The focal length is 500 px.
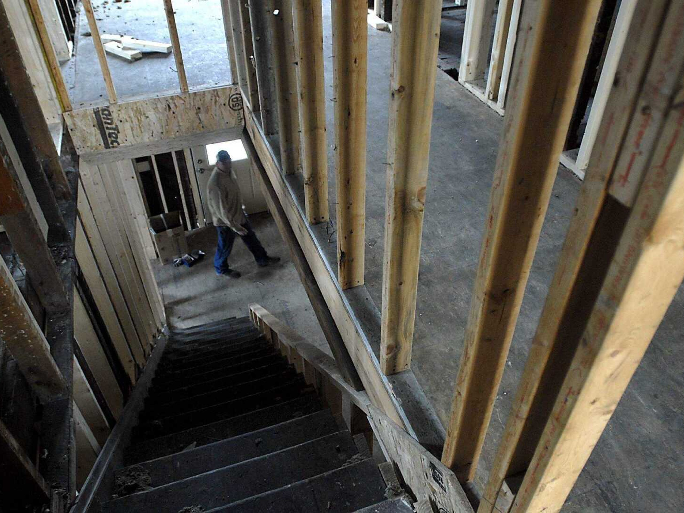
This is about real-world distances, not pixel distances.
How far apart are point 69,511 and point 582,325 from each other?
2.08 m

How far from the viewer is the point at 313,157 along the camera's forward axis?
247cm

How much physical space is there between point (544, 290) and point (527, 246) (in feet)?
4.69

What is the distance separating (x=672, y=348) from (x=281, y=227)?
103 inches

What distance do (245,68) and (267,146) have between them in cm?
80

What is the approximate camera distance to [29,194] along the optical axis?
9.83ft

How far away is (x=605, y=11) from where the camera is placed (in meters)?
2.71

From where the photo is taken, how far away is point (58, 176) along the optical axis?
3.49 meters

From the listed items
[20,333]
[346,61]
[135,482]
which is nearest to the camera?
[346,61]

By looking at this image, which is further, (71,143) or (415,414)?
(71,143)

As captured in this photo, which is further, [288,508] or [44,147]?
[44,147]

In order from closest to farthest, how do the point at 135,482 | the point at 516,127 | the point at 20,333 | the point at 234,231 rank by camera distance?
the point at 516,127
the point at 20,333
the point at 135,482
the point at 234,231

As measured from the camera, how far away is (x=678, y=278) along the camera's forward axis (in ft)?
2.30

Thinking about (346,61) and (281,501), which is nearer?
(346,61)

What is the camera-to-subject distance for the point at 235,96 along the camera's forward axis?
451 cm

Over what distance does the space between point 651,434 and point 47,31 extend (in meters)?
4.68

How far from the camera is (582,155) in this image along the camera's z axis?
294 cm

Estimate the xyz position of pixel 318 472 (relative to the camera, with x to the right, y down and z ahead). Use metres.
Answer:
(-0.12, 1.10, 2.56)

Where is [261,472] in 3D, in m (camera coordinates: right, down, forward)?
(-0.41, 1.10, 2.57)

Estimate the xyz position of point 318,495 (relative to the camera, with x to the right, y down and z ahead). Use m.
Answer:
(-0.10, 1.06, 2.24)

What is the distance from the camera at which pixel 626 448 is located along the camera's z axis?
5.74 ft

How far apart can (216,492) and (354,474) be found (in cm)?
69

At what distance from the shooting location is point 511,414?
1.09m
